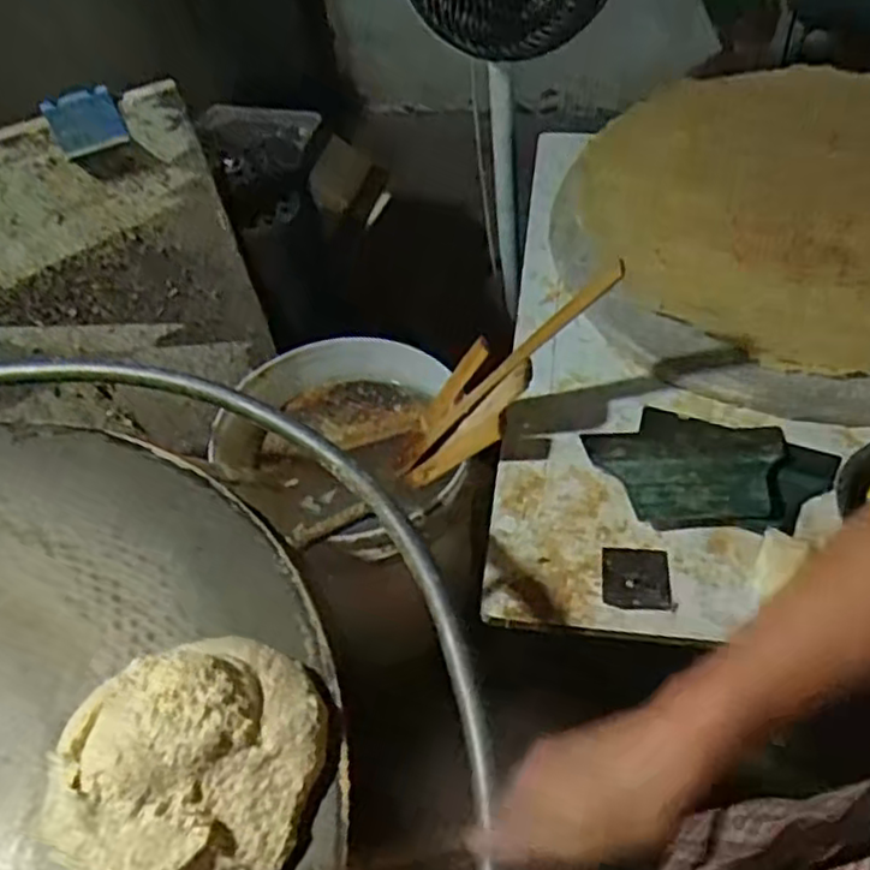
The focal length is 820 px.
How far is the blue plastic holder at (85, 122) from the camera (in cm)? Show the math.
Endpoints: (51, 134), (121, 110)
Physical span: about 7.5 cm
Apparent span = sqrt((121 - 51)^2 + (134 - 110)^2) = 74 px
Distance from the camera = focal length * physical span / apparent span = 820 * 7.5 / 74 = 83.1 cm
